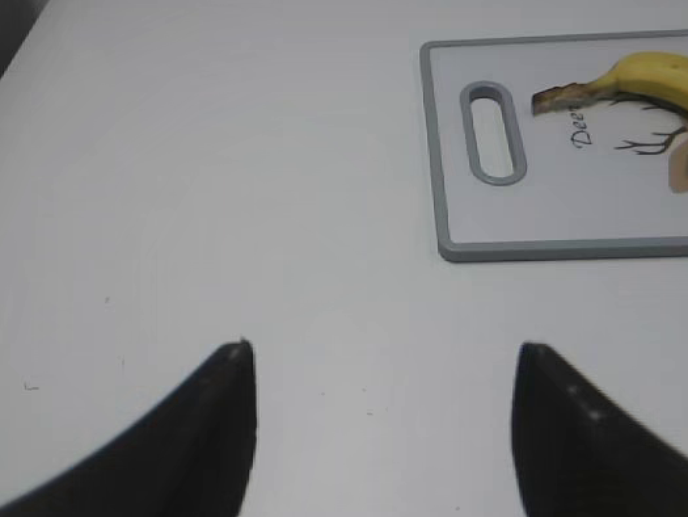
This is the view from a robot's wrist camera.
| estimated depth of the spot at pixel (x=100, y=349) | 389 mm. |
| lens-to-spot at pixel (x=484, y=68) distance | 515 mm. |
| measured depth of the spot at pixel (x=266, y=7) | 602 mm. |
| lens-to-spot at pixel (x=291, y=466) distance | 338 mm. |
| the spot at pixel (x=551, y=130) distance to camera | 465 mm. |
| depth to the spot at pixel (x=362, y=404) | 355 mm. |
| viewer distance to the spot at pixel (x=376, y=410) | 352 mm. |
| point-to-point distance the spot at pixel (x=376, y=410)–the spot at pixel (x=362, y=404) | 8 mm. |
